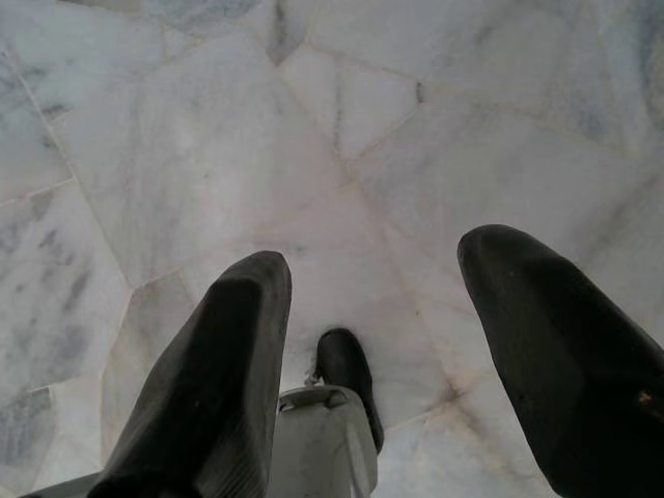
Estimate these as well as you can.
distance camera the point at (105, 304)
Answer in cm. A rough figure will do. around 69cm
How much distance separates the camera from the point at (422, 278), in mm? around 639mm
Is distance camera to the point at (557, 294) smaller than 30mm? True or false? false
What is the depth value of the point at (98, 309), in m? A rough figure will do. around 0.69m
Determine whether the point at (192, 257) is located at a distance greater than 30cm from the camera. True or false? true
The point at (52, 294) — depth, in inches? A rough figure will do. around 27in
